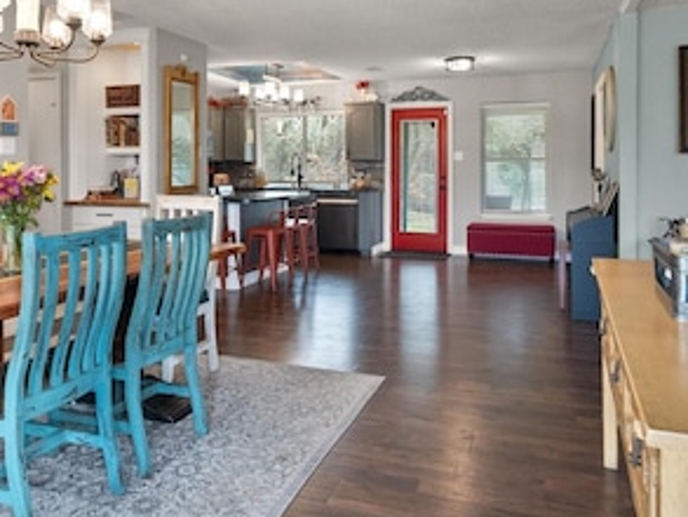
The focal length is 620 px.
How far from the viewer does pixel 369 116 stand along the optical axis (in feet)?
27.9

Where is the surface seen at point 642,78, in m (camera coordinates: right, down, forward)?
(2.30, -1.41, 4.75)

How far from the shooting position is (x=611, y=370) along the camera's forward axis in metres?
2.29

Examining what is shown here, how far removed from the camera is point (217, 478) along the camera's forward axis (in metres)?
2.51

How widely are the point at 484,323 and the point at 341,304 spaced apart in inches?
48.6

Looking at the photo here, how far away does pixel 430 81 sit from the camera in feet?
27.6

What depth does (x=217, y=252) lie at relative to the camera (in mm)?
3154

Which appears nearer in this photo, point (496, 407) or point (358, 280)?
point (496, 407)

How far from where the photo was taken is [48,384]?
2081 mm

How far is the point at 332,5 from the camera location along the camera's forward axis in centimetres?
440

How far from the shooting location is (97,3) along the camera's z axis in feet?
8.53

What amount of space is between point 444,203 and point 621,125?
3.92 metres

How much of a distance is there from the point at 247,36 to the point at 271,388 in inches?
134

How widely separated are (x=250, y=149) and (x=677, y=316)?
8.13m

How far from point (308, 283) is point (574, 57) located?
3.87 m

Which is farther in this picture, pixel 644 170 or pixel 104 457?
pixel 644 170

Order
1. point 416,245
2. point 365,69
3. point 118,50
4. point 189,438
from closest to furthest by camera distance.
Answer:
point 189,438 < point 118,50 < point 365,69 < point 416,245

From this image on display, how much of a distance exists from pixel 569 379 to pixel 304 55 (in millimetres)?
4268

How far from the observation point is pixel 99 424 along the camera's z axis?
2298 millimetres

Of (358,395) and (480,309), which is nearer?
(358,395)

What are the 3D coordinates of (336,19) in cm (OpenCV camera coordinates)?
(-6, -195, 484)

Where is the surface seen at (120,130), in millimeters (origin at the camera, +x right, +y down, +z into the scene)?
(-2119, -1229, 5701)

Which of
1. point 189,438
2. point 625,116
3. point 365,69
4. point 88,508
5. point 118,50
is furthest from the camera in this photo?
point 365,69
